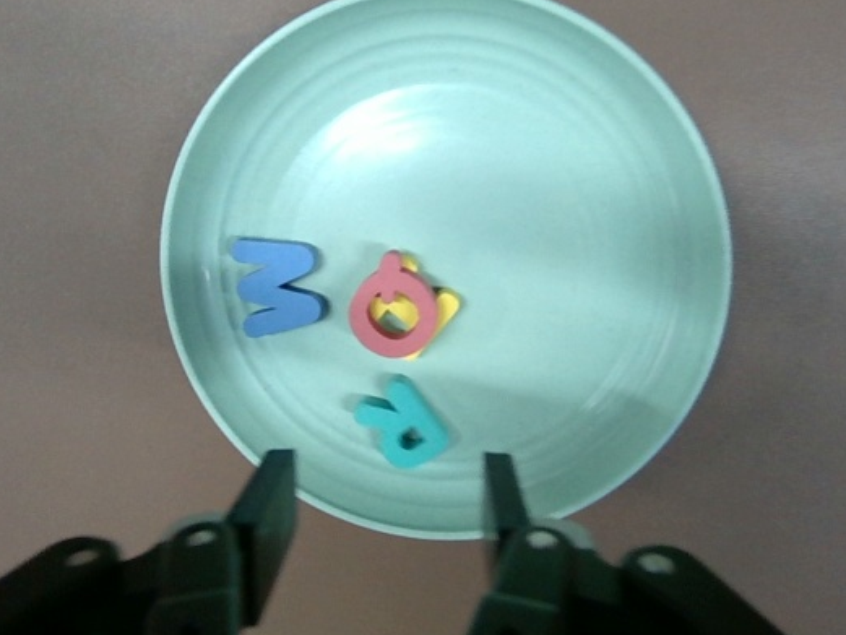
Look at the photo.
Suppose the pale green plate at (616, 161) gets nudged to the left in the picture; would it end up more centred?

yes

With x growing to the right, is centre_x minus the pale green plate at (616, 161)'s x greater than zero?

no

